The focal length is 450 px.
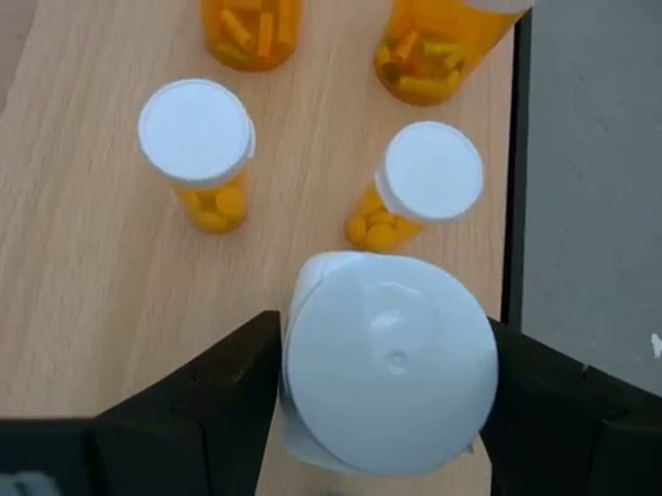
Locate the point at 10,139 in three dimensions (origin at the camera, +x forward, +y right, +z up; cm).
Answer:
(15.8, -11.6, 3.9)

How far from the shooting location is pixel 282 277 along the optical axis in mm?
164

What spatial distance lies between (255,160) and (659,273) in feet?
4.057

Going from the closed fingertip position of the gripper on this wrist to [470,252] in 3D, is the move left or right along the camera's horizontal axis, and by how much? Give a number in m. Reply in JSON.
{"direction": "right", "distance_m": 0.047}

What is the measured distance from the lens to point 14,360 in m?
0.145

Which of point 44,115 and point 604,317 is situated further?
point 604,317

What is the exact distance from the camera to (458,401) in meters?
0.080

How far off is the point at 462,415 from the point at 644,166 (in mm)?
1348

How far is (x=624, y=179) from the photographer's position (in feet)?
3.699

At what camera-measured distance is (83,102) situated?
165 millimetres

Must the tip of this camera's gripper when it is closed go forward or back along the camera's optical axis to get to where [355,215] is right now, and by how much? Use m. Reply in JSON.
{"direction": "forward", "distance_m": 0.058}

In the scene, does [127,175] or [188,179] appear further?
[127,175]

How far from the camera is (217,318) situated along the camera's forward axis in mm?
158

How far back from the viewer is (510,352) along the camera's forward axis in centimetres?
8.2

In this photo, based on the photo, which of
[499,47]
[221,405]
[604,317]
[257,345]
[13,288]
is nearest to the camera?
[221,405]

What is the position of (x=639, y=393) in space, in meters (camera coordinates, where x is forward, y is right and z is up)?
(0.065, 0.045, -0.021)

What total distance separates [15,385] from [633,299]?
4.015 feet

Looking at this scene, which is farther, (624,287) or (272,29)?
(624,287)

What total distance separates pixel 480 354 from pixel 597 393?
0.81 inches

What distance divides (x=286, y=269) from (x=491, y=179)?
0.093m

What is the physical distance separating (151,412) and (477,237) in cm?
14.9

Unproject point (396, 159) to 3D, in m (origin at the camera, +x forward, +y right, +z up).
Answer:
(0.112, 0.016, 0.022)

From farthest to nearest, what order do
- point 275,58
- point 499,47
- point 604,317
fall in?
point 604,317 → point 499,47 → point 275,58

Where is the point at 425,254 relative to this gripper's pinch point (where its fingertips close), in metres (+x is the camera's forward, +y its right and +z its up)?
(0.066, 0.028, 0.016)

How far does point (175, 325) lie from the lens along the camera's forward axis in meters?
0.155

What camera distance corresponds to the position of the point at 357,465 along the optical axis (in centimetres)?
7.8

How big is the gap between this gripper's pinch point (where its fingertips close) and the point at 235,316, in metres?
0.066
